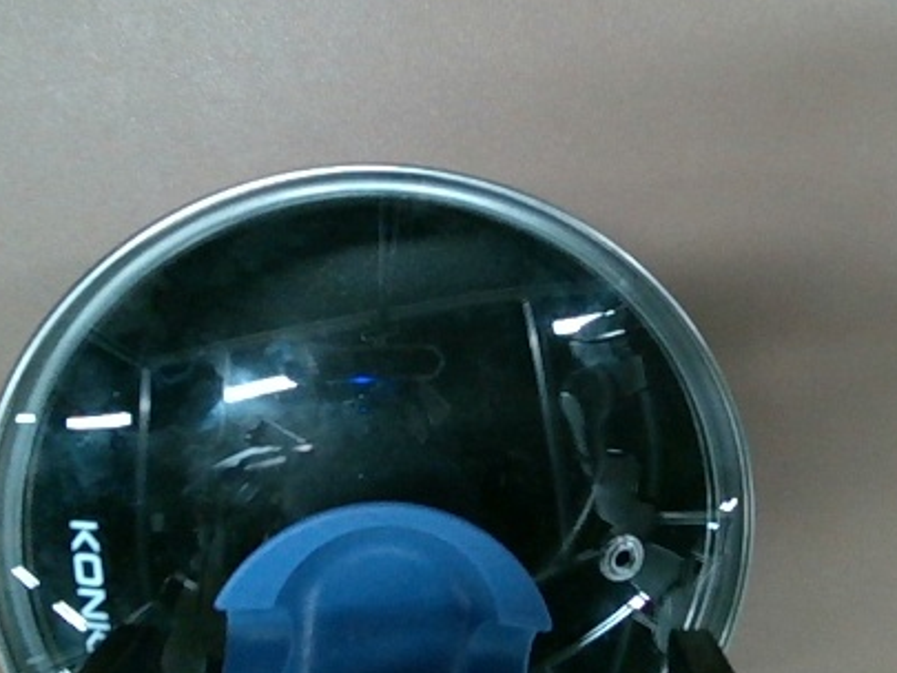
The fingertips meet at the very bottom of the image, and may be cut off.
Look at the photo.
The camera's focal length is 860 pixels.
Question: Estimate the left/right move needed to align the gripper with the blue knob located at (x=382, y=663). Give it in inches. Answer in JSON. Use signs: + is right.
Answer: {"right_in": -0.2}

